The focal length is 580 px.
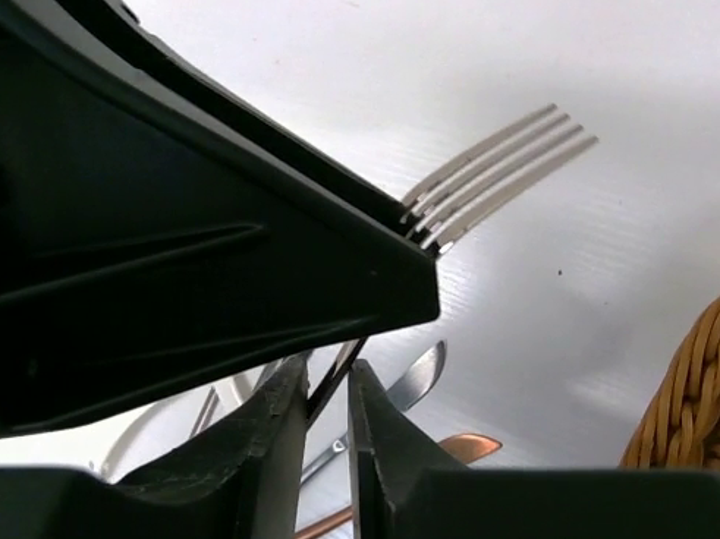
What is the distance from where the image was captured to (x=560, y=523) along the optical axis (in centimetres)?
3.1

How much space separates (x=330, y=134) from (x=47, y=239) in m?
0.259

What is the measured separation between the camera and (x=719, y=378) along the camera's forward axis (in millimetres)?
178

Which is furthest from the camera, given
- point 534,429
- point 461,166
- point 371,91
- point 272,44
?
point 272,44

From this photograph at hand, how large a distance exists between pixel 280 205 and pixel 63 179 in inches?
1.38

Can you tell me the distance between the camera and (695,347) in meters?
0.182

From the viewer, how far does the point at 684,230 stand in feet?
0.806

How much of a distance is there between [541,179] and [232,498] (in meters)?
0.241

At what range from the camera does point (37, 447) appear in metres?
0.413

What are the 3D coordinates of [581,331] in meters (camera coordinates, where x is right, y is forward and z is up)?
(0.099, 0.257, -0.028)

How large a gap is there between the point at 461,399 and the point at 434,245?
167mm

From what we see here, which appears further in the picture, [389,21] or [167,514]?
[389,21]

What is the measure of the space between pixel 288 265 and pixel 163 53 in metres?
0.053

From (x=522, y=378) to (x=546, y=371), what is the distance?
11 millimetres

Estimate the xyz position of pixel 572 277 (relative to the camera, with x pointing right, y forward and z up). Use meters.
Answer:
(0.097, 0.263, -0.004)

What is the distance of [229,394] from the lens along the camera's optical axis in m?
0.336

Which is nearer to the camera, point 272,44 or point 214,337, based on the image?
point 214,337

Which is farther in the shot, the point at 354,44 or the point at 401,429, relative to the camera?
the point at 354,44

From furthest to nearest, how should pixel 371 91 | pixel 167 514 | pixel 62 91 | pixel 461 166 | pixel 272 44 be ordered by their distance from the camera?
pixel 272 44
pixel 371 91
pixel 461 166
pixel 62 91
pixel 167 514

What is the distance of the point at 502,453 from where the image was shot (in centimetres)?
26.3

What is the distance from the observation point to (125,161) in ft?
0.304

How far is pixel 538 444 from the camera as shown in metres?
0.257

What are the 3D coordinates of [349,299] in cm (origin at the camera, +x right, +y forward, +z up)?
(-0.2, 10.7, -0.6)
